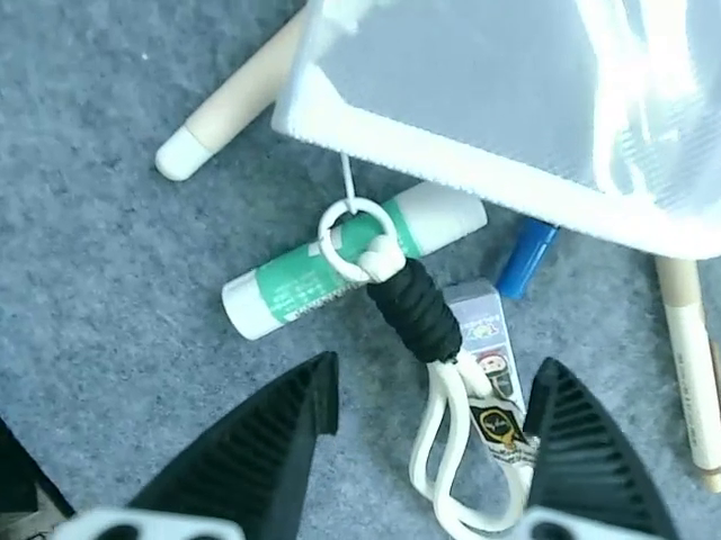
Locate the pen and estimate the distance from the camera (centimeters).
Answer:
(231, 106), 14.3 centimeters

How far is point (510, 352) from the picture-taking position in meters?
0.160

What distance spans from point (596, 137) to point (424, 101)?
5.4 cm

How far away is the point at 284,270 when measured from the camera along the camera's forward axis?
0.493ft

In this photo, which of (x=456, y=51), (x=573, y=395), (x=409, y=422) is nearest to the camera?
(x=573, y=395)

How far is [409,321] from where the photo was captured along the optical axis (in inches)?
5.53

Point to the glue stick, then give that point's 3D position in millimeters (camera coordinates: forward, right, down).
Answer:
(304, 278), at (149, -20, 2)

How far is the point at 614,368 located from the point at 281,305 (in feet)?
0.388

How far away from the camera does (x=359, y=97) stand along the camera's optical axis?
151mm

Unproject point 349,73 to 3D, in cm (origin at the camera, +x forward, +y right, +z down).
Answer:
(14.9, -0.7, -5.8)

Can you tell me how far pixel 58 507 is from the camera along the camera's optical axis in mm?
187

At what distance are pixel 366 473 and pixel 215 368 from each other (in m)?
0.067

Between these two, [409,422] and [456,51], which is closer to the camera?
[456,51]

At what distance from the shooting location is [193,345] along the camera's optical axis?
17.3cm

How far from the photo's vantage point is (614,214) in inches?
4.86

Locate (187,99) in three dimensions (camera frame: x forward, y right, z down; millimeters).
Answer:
(151, -55, -51)

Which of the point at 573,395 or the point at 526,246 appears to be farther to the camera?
the point at 526,246

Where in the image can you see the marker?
(523,257)

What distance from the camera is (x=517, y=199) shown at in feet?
0.390

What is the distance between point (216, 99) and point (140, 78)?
0.084 feet

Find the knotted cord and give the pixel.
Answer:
[416, 316]
